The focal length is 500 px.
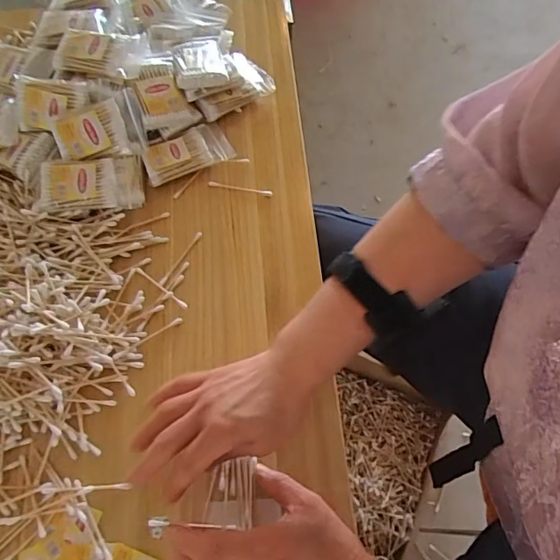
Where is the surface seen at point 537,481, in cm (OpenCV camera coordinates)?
(13.4, 10.5, 25.8)

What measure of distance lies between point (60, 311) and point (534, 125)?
39.9 centimetres

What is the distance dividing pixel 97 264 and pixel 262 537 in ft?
0.981

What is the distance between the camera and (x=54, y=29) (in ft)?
1.840

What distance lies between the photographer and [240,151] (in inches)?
22.04

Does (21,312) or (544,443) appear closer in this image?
(544,443)

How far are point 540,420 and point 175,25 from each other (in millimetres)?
571

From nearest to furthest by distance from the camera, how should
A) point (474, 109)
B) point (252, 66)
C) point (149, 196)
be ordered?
1. point (474, 109)
2. point (149, 196)
3. point (252, 66)

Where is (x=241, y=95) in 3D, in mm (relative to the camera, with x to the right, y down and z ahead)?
(-45, -219, 588)

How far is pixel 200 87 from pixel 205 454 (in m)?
0.398

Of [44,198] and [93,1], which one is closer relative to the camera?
[44,198]

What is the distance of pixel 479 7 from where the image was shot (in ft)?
4.406

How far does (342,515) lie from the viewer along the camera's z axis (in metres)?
0.413

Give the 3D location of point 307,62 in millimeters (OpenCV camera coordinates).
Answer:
(70, -551, 1259)

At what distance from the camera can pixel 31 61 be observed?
55.3 cm

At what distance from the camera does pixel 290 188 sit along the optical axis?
0.563 m

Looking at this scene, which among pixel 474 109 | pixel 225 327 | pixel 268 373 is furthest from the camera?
pixel 225 327

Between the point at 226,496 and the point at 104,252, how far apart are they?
26.5cm

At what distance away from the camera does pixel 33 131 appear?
0.538 meters

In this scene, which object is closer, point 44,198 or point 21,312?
point 21,312

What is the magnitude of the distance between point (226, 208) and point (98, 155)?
0.145 m

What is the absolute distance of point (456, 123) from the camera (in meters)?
0.337

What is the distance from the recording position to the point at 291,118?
610 millimetres
